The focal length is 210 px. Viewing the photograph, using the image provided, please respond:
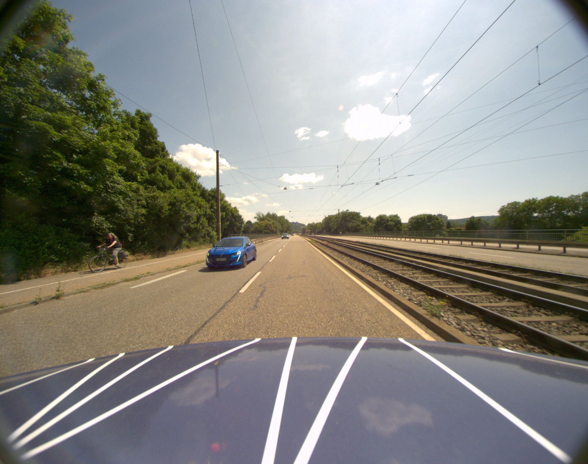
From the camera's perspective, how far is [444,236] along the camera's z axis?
28.1 m

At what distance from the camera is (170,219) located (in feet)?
50.2

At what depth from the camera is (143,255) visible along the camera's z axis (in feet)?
42.9

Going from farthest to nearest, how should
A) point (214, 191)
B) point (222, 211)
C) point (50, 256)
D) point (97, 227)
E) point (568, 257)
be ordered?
point (222, 211)
point (214, 191)
point (568, 257)
point (97, 227)
point (50, 256)

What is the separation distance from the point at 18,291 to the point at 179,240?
11198 mm

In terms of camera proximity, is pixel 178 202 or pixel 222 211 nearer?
pixel 178 202

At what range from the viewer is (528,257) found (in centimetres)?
1274

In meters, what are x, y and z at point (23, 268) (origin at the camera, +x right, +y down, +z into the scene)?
(-9.84, 1.23, 7.48)

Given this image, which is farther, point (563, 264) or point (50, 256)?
point (563, 264)

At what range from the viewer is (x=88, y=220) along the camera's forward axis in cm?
1050

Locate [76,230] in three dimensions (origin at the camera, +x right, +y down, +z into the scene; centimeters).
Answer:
(-1000, -20, 945)

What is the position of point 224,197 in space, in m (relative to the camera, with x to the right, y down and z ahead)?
(-10.24, -5.38, 29.95)

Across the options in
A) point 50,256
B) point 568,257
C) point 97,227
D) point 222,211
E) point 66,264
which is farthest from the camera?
point 222,211

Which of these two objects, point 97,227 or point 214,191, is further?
point 214,191

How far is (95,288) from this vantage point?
6687mm

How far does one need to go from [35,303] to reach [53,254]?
16.3 feet

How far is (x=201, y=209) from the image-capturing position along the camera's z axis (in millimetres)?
21783

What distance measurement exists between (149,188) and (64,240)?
5.95 m

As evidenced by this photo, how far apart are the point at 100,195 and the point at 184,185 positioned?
897 cm

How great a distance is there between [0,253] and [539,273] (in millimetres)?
18307

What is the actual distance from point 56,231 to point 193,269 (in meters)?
5.59

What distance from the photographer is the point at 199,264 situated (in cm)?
1158

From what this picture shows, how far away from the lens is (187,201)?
15872mm
